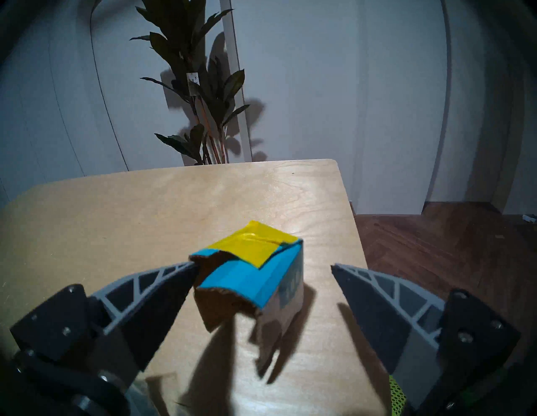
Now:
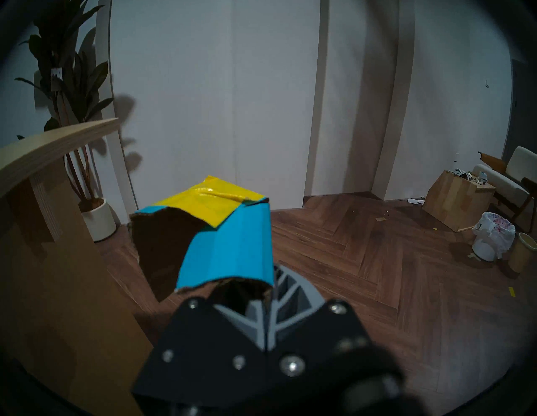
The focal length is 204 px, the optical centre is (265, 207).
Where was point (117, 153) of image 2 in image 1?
[247, 152]
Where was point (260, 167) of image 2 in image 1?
[383, 171]
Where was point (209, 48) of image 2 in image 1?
[337, 51]
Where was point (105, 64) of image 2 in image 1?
[241, 72]
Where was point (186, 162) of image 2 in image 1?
hidden
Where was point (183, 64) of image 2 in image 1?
[311, 68]
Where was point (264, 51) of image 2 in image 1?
[395, 56]
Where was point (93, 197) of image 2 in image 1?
hidden
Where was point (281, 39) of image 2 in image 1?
[412, 44]
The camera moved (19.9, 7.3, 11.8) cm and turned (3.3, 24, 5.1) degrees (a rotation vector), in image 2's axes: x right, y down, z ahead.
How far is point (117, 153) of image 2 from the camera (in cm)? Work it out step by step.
In image 1: (247, 152)
Lens distortion: too large to triangulate
Estimated depth ≈ 123.8 cm
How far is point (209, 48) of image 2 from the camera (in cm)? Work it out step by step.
In image 1: (337, 51)
Lens distortion: too large to triangulate
Estimated depth ≈ 115.3 cm
